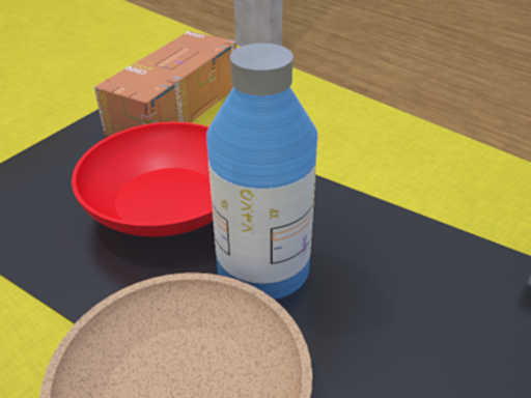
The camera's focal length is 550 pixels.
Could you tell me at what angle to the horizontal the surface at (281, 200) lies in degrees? 90°.
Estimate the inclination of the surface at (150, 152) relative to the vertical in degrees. 47°.
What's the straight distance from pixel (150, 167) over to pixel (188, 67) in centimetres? 9.9 centimetres.
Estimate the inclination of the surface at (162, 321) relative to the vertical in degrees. 57°.
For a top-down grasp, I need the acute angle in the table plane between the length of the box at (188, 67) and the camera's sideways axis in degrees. 61°.
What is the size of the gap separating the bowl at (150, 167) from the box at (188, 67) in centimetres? 0.5 centimetres.
